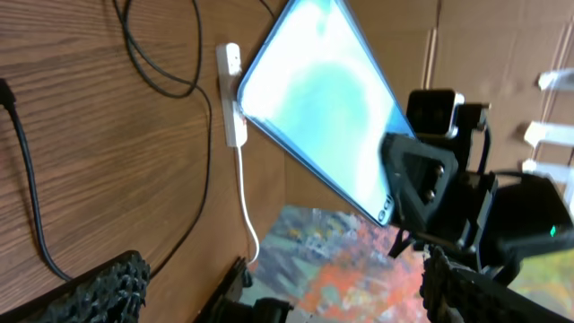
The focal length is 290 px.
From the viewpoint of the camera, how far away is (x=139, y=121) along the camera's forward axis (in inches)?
15.15

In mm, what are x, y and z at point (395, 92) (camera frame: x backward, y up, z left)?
(-874, 208, -324)

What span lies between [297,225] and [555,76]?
906mm

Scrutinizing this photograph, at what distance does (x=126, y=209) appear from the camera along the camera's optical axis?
373 mm

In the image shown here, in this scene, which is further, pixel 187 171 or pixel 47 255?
pixel 187 171

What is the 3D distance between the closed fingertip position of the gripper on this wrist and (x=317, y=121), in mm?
73

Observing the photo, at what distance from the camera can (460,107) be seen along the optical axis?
0.823 ft

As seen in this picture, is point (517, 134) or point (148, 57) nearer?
point (148, 57)

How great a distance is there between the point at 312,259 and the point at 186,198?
0.806 m

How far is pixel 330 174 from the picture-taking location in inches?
6.22

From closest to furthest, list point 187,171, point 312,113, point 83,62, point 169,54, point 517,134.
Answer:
point 312,113 < point 83,62 < point 169,54 < point 187,171 < point 517,134

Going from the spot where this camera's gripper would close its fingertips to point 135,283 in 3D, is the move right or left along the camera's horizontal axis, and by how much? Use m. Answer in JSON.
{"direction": "left", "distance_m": 0.046}

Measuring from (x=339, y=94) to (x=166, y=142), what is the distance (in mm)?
356

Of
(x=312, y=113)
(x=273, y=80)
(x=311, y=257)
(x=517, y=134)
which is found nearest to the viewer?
(x=273, y=80)

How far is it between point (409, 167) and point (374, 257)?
98.8cm

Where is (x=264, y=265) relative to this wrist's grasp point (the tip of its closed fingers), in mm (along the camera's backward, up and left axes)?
(-1167, -412, 102)

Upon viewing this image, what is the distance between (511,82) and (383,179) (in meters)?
0.832

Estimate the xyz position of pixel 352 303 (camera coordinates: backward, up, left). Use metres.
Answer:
(-1.200, -0.585, -0.265)

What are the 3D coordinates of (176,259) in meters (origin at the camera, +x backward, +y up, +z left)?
(-0.483, -0.162, 0.186)

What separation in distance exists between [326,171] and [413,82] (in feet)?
2.670

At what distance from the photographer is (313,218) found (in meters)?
1.118

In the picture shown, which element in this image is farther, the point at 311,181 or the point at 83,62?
the point at 311,181

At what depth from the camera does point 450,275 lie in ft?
0.270

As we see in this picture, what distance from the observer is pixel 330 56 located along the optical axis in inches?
5.40

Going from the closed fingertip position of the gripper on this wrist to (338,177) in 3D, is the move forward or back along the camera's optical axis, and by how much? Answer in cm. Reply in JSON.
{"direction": "forward", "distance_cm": 6.8}

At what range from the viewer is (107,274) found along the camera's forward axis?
7.6 cm

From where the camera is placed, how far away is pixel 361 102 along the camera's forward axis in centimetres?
16.5
